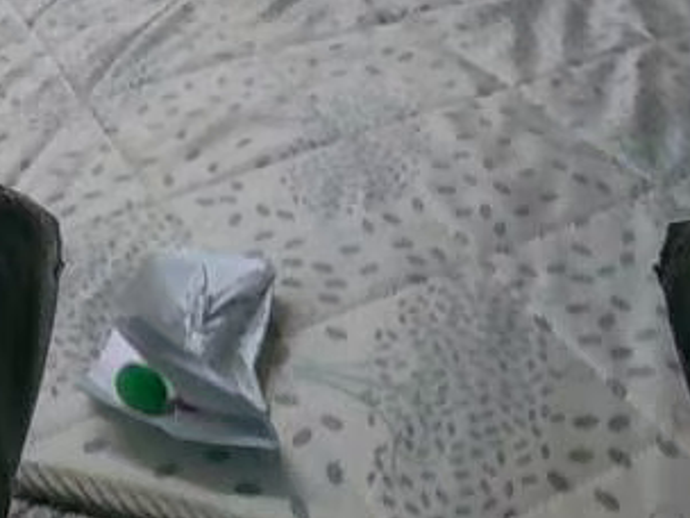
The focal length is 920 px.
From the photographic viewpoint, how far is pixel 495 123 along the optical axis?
1.466 ft

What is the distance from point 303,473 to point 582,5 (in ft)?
1.18

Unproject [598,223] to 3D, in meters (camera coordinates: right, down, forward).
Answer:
(0.105, -0.015, 0.391)

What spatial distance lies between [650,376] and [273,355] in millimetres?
131

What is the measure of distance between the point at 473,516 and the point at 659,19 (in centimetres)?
35.1

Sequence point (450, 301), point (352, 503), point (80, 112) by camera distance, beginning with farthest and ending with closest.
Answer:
point (80, 112) → point (450, 301) → point (352, 503)

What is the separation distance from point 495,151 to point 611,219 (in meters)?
0.07

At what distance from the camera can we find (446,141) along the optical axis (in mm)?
435

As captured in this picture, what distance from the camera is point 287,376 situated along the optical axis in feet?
1.08

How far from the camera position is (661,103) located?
461 mm

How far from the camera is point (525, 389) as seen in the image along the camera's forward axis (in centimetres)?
32.4

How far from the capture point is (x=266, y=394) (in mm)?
323

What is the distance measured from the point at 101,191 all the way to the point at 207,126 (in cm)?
6.7

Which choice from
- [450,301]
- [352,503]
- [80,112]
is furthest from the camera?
[80,112]

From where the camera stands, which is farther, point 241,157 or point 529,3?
point 529,3

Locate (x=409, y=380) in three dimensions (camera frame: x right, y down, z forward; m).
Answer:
(0.022, 0.042, 0.327)

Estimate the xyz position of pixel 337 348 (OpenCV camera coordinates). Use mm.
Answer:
(-4, 32, 338)

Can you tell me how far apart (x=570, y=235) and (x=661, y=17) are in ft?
0.70

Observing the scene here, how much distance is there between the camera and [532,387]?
1.065 feet

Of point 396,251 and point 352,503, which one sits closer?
point 352,503

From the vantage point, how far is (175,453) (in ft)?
1.00

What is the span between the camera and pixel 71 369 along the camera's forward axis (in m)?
0.33

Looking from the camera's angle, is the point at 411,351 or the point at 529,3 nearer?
the point at 411,351
